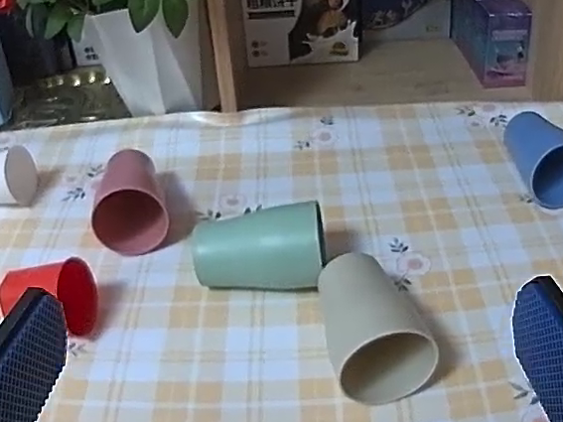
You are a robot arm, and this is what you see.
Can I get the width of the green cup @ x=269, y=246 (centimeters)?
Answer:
It measures about 6.4cm.
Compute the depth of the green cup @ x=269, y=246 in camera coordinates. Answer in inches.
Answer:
Close to 18.9in.
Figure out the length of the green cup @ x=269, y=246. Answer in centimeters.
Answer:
Around 10.8cm, longest side.
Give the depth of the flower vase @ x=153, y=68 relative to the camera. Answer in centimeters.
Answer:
Depth: 72.8cm.
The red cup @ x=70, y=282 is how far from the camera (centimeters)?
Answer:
Looks like 47.3cm.
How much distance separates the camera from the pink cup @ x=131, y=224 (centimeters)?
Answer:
Roughly 58.2cm.
